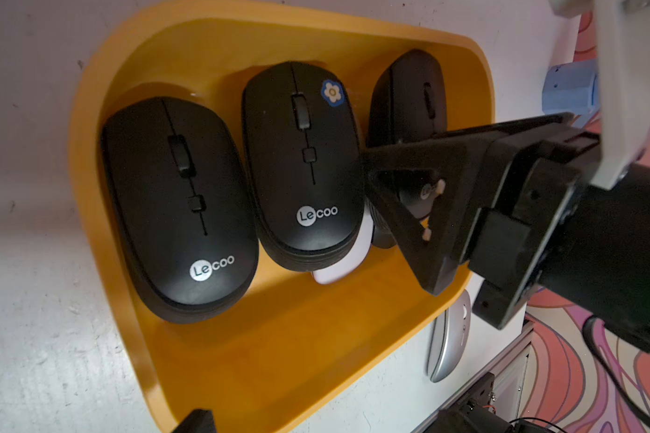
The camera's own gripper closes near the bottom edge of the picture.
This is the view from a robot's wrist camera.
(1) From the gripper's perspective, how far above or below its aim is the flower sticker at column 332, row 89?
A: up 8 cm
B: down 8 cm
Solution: A: up 8 cm
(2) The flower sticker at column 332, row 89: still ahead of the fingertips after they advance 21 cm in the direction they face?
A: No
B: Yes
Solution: A: No
